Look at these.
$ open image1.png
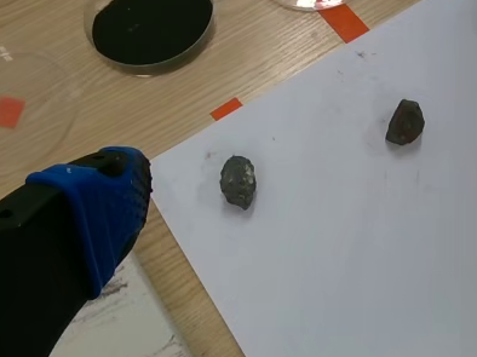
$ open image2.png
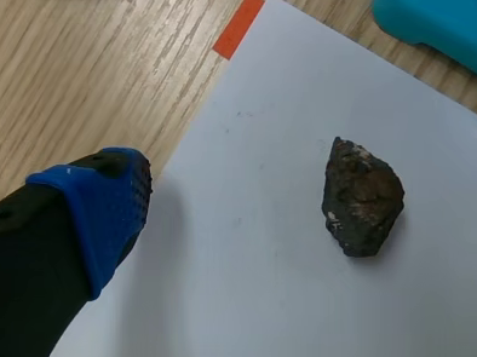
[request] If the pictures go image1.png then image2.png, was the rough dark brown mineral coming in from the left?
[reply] Yes
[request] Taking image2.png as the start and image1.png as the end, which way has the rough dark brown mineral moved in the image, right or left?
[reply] Left
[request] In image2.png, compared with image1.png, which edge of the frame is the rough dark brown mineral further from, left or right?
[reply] Left
